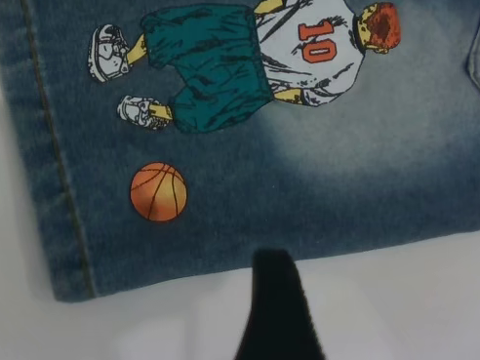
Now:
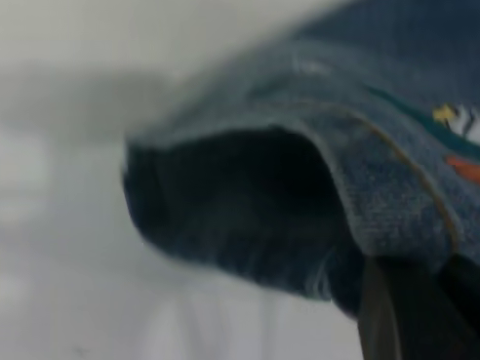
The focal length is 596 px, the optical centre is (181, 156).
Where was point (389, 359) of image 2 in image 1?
on the gripper
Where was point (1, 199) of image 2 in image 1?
out of view
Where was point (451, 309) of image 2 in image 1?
on the gripper
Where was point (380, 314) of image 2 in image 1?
on the gripper
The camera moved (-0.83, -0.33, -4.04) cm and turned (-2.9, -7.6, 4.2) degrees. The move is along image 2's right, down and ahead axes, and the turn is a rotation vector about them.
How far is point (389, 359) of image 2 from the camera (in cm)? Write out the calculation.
In image 1: it moves with the camera, so can't triangulate
Depth: about 8.9 cm
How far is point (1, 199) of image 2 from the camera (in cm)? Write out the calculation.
In image 1: out of view, so can't triangulate
Depth: about 28.4 cm
